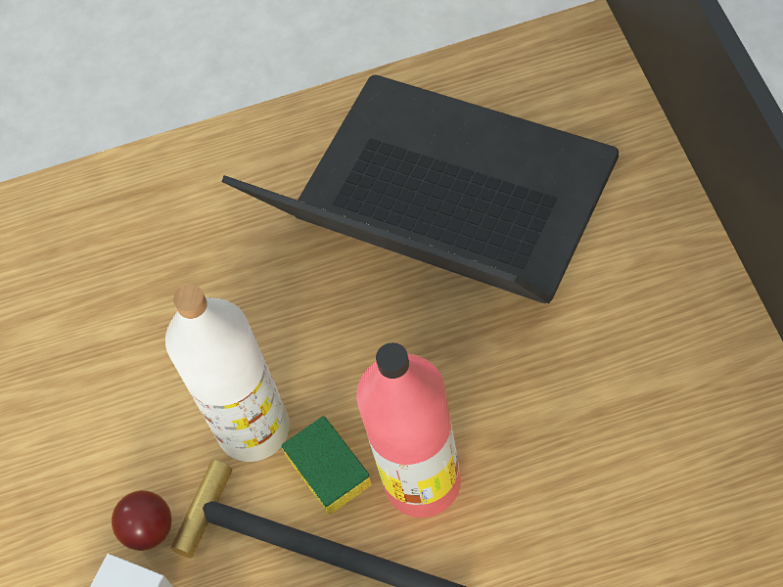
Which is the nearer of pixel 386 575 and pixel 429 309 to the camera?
pixel 386 575

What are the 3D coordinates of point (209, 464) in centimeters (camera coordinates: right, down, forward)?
(-20.9, 19.7, 152.1)

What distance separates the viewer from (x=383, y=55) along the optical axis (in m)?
2.81

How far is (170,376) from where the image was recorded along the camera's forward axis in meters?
1.61

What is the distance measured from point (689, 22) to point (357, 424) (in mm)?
601

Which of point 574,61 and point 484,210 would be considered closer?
point 484,210

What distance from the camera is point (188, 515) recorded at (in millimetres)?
1488

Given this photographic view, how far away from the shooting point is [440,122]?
173.6 cm

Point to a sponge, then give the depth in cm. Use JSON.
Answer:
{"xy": [327, 465], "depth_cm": 149.1}

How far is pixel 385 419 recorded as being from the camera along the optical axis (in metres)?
1.27

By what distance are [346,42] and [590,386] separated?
1.49 meters

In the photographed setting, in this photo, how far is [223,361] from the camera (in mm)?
1335

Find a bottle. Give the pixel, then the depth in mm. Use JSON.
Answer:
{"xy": [226, 375], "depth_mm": 1352}

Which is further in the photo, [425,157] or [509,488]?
[425,157]

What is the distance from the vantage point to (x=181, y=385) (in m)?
1.60

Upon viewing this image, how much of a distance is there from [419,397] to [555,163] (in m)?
0.53

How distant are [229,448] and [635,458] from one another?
18.18 inches

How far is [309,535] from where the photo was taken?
1461 millimetres

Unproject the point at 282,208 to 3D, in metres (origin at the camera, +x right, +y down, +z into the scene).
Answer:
(-0.134, -0.104, 1.618)
